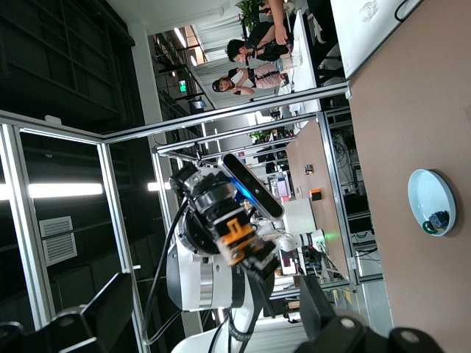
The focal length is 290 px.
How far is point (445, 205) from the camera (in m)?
0.711
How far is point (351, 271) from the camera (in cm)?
191.6
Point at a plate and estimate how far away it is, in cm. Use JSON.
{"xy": [430, 196], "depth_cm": 76.9}
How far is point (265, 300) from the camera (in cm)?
34.5
